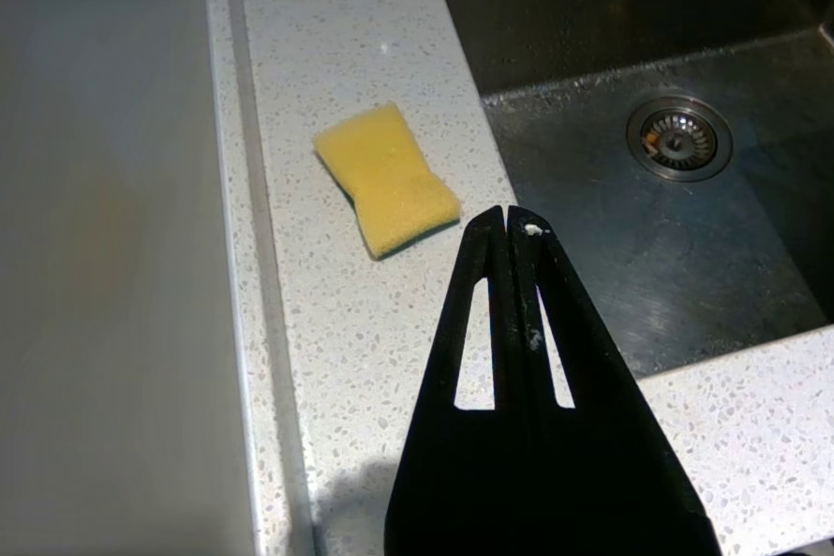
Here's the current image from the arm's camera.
How wide does the yellow sponge measure? Answer in cm. Just the number.
4.9
How much jaw opening does the drain at (679,136) require? Answer in cm. Just the number.
11.3
Depth check: which is nearer the camera, the drain at (679,136) or the yellow sponge?
yellow sponge
